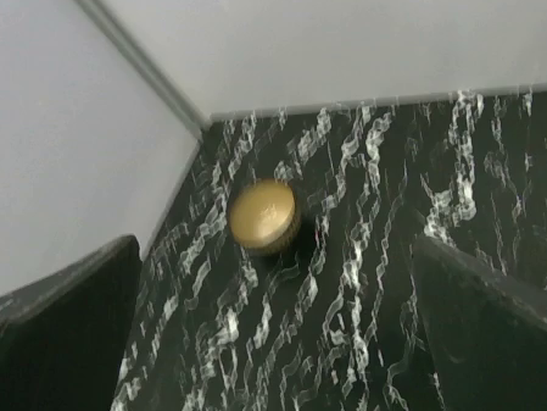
Operator: In three-dimensional space, how far apart are the point at column 104, row 140 and the point at column 490, row 31 (mm)?
Robot: It's about 623 mm.
Operator: Estimate depth: the point at column 490, row 31. Use mm.
Robot: The point at column 490, row 31 sits about 609 mm away.
Operator: What is the distance between the camera and the point at column 228, row 384 (mm)?
Robot: 627 mm or so.
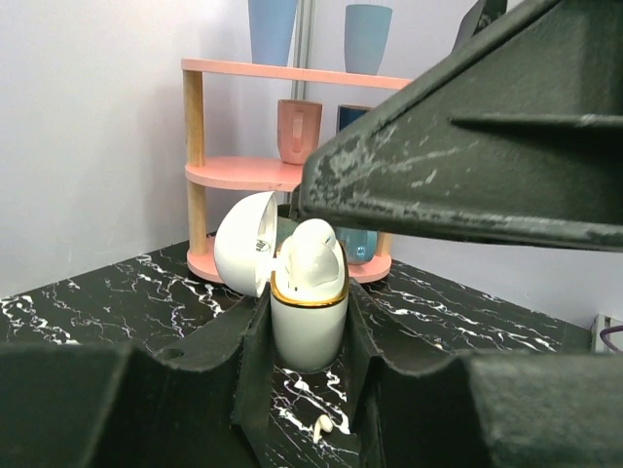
Operator: In three-dimensional space, how far apart are the point at column 542, row 291 and the point at column 313, row 135 (mm)?
Robot: It's about 537 mm.
Operator: Estimate depth: the point at column 313, row 135. Use mm.
Robot: The point at column 313, row 135 sits about 682 mm away.
Operator: What is the distance between the camera and the point at column 413, row 276 (mm)?
Robot: 766 mm or so.
